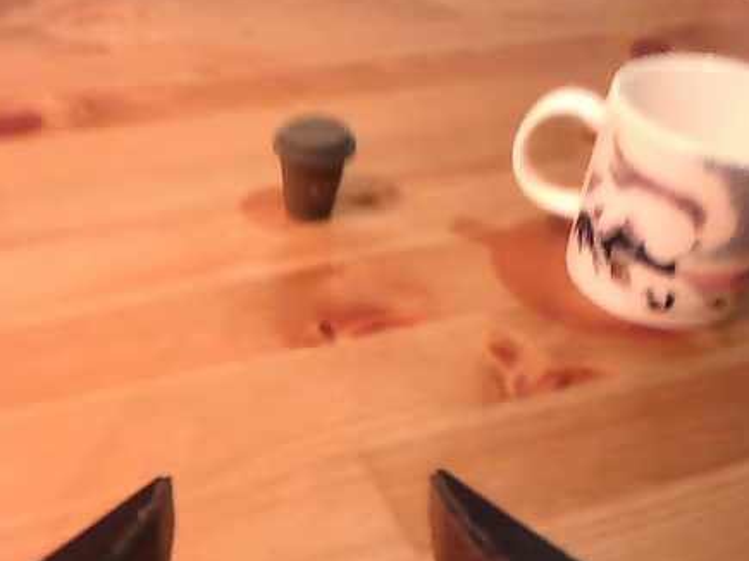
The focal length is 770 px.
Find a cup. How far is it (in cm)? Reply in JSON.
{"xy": [687, 203], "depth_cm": 27.3}
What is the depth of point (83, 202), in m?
0.362
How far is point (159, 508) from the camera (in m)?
0.116
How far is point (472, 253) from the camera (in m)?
0.345
